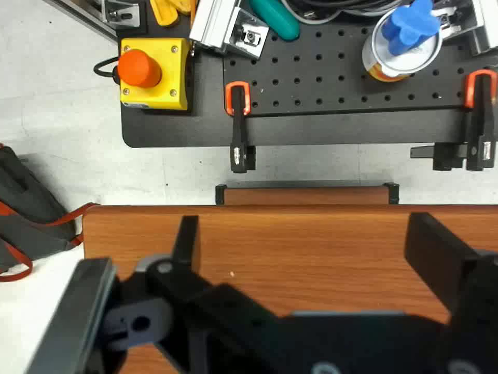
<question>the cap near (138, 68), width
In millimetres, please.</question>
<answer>46 mm.</answer>
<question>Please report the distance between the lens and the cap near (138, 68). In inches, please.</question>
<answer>16.2 in.</answer>
